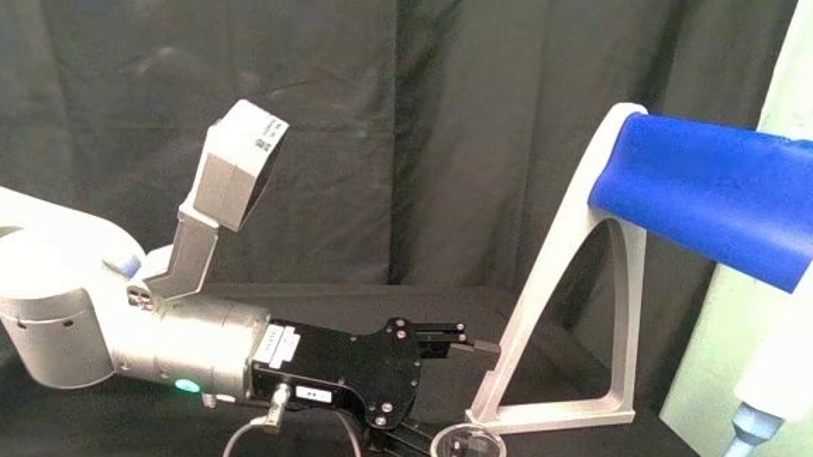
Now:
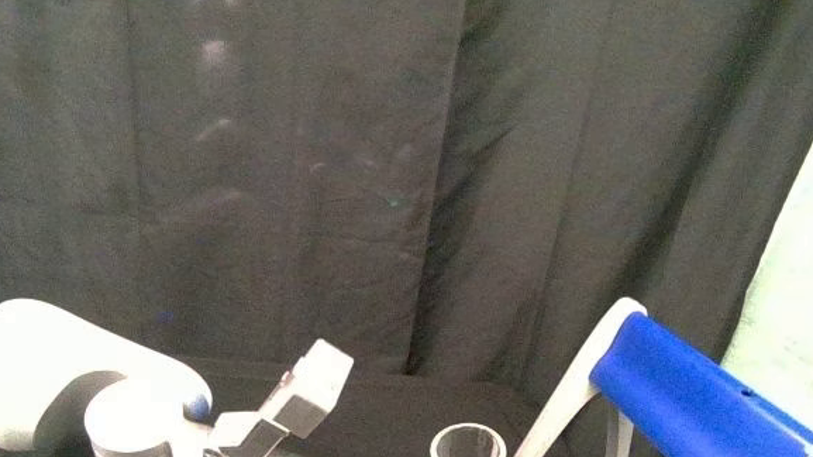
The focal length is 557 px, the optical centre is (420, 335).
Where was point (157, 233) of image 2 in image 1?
[91, 143]
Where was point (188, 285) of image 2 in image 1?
[136, 203]
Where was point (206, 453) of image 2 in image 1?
[131, 294]
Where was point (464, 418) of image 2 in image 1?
[456, 318]
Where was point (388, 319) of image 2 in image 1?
[362, 222]
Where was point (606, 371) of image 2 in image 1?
[608, 186]
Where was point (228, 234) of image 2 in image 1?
[172, 138]
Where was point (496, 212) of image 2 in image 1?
[467, 86]
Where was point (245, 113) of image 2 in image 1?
out of view
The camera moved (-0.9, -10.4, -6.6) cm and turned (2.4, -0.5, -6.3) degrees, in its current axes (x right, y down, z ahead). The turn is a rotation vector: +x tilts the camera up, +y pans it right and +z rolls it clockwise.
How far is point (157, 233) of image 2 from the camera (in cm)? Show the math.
Same point in image 1: (91, 143)
Lens distortion: small
Corrected for the turn = (91, 143) rotated by (-2.4, 0.5, 6.3) degrees = (124, 136)
Parallax in y = 136 − 233 = -97 px
Pixels from centre = 136 − 335 = -199 px
Depth = (focal length × move down − pixels from centre × move ahead) ÷ parallax = (557 × (-10.4) − (-199) × (-6.6)) ÷ (-97) = (-5792.8 − 1313.4) ÷ (-97) = -7106.2 ÷ (-97) = 73.3 cm
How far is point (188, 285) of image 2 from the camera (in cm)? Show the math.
Same point in image 1: (136, 203)
Lens distortion: small
Corrected for the turn = (136, 203) rotated by (-2.4, 0.5, 6.3) degrees = (160, 198)
Parallax in y = 198 − 285 = -87 px
Pixels from centre = 198 − 335 = -137 px
Depth = (focal length × move down − pixels from centre × move ahead) ÷ parallax = (557 × (-10.4) − (-137) × (-6.6)) ÷ (-87) = (-5792.8 − 904.2) ÷ (-87) = -6697 ÷ (-87) = 77.0 cm
